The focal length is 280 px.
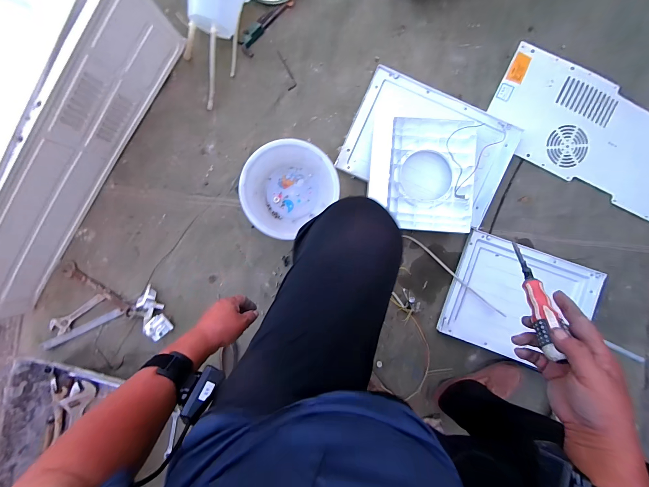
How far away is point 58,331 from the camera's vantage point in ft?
2.649

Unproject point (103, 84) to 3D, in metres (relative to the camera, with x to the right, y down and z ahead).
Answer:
(-0.516, -0.371, 0.649)

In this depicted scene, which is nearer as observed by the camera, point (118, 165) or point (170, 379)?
point (170, 379)

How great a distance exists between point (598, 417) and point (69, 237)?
3.803ft

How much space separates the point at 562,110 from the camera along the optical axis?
768 mm

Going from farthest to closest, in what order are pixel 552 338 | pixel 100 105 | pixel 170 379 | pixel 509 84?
1. pixel 509 84
2. pixel 100 105
3. pixel 170 379
4. pixel 552 338

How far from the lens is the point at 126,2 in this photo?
59.2 centimetres

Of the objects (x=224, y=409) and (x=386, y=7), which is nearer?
(x=224, y=409)

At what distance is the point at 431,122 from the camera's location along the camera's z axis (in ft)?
2.429

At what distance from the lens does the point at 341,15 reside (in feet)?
2.548

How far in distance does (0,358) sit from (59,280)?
31.5cm

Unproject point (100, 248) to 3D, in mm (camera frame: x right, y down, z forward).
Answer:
(-652, 14, 809)

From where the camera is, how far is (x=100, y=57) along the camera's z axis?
2.015ft

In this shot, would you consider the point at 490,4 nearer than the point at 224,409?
No

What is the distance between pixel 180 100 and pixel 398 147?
62.5cm

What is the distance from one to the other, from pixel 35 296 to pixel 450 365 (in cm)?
122.0

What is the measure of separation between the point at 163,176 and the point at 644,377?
144.8 centimetres

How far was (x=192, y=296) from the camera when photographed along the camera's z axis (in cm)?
81.1

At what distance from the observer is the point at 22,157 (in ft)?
1.933

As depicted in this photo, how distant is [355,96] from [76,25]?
2.054 feet

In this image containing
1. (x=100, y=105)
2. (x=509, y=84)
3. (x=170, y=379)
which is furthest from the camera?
(x=509, y=84)

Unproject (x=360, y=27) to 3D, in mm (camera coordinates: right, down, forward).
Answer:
(101, -603, 777)

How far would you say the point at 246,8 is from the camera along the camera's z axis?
76.8cm
